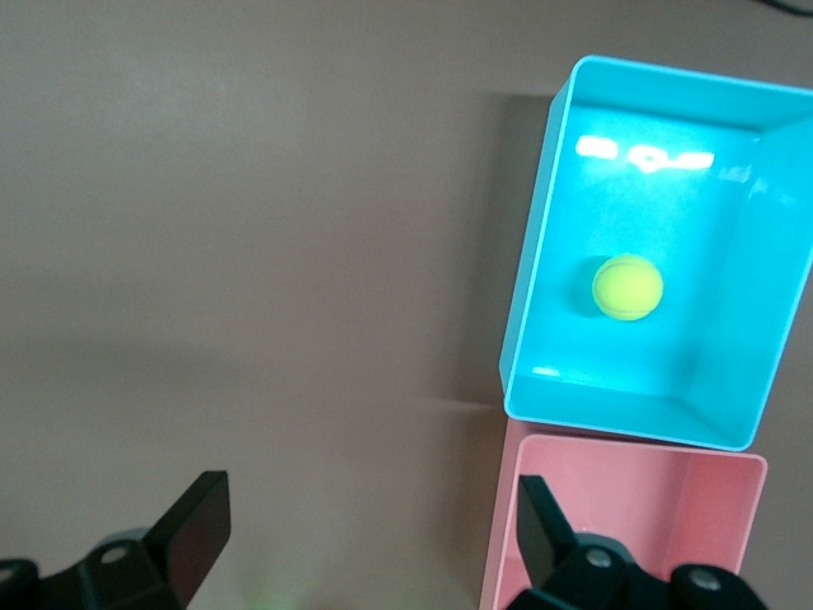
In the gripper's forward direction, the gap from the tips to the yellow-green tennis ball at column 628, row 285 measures 31.5 centimeters.
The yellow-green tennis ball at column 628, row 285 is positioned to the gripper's right.
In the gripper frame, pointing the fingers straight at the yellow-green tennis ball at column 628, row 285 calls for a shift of 22.5 centimeters to the right and 4.4 centimeters up.
